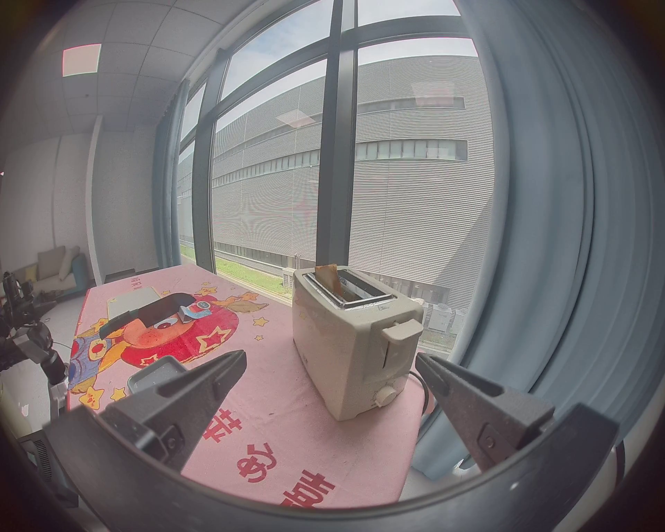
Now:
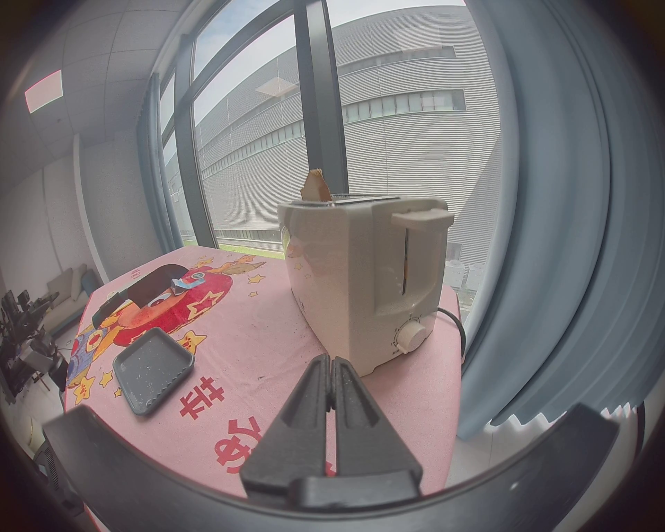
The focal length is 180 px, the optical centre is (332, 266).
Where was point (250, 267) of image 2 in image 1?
[254, 307]
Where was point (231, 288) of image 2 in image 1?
[238, 327]
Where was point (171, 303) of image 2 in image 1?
[179, 330]
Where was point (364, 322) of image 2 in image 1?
[355, 388]
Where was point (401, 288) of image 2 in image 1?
[382, 364]
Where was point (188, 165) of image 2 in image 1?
[200, 179]
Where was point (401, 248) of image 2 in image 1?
[385, 346]
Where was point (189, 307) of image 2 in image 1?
[199, 339]
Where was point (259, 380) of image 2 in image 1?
[270, 416]
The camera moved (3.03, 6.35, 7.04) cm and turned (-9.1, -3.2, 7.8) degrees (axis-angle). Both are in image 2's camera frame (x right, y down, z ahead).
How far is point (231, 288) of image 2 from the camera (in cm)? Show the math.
In image 1: (238, 327)
Lens distortion: too large to triangulate
Depth by eye ≈ 36.1 cm
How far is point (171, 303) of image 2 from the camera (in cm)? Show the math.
In image 1: (179, 330)
Lens distortion: too large to triangulate
Depth by eye ≈ 31.8 cm
